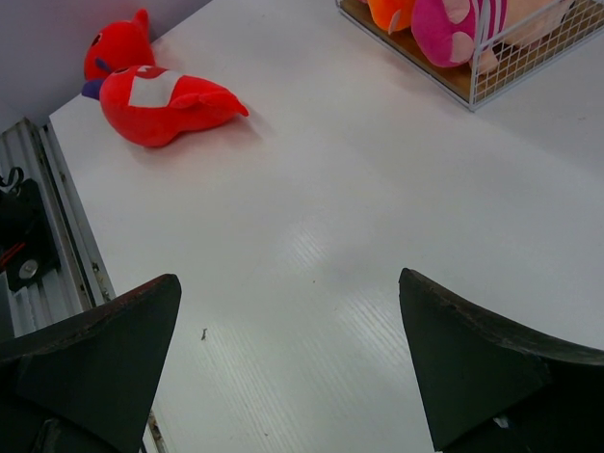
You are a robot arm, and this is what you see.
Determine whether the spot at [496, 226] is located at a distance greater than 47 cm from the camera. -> Nope.
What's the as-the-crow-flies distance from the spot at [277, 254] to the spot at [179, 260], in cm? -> 12.0 cm.
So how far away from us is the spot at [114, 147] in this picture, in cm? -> 58.1 cm.
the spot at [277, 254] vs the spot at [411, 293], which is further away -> The spot at [277, 254].
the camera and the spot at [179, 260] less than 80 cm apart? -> Yep.
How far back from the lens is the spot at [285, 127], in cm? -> 49.4 cm.
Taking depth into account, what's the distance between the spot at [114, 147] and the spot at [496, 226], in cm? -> 53.5 cm.
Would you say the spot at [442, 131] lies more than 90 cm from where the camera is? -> Nope.
